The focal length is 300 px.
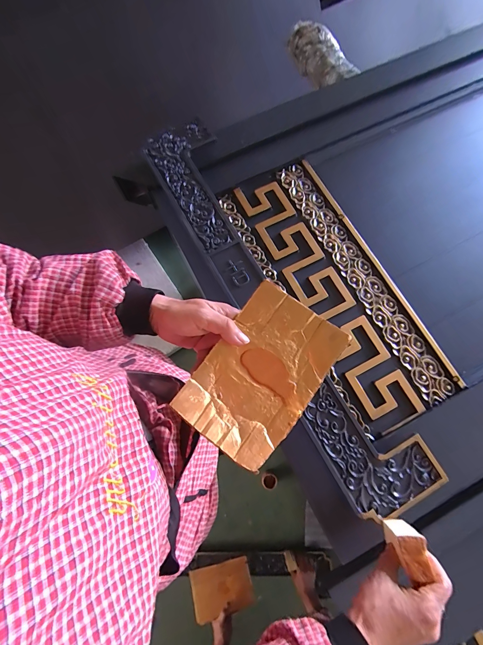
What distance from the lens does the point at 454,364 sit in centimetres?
53.6

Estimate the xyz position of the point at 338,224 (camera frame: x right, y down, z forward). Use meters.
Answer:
(0.199, -0.202, 0.612)

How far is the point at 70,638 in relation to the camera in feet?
0.558

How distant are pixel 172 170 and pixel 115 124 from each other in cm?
39.0

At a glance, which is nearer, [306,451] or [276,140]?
[276,140]

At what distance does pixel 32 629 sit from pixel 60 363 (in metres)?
0.161

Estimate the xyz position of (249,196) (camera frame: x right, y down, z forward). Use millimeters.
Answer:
(16, -269, 637)

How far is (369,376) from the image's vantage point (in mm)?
524

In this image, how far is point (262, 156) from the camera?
24.40 inches

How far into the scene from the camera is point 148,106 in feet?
2.392

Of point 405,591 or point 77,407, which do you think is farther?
point 405,591

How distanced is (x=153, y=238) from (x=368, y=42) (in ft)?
4.114

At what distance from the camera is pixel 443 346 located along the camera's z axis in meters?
0.547

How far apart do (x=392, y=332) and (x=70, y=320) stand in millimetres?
516

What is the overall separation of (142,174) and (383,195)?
509mm

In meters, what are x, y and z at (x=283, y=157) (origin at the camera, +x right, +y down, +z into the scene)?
(0.089, -0.351, 0.632)

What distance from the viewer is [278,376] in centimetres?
30.8

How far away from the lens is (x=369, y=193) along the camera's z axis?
25.59 inches

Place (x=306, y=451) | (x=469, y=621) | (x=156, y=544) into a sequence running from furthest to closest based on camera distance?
(x=306, y=451)
(x=469, y=621)
(x=156, y=544)

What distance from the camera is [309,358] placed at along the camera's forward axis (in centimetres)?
31.1

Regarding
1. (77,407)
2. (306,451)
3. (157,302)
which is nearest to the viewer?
(77,407)

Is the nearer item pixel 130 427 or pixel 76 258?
pixel 130 427

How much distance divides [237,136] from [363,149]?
0.292 metres
